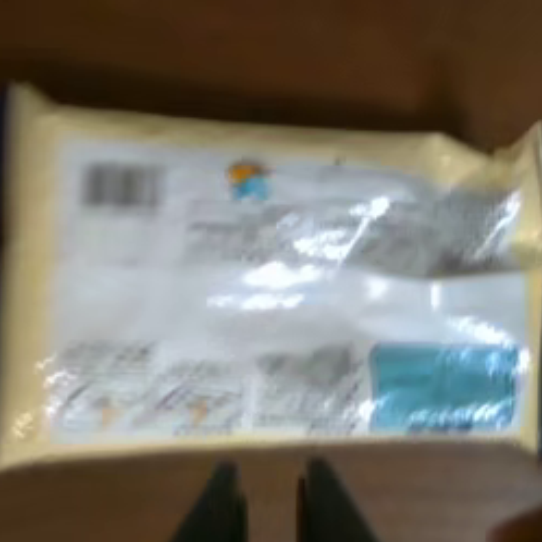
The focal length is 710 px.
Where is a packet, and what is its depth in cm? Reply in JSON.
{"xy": [284, 284], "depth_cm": 25.4}
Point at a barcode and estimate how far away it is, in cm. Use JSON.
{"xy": [118, 186], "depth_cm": 24.1}
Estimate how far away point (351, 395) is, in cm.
26.2
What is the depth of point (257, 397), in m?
0.255
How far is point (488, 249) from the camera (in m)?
0.272
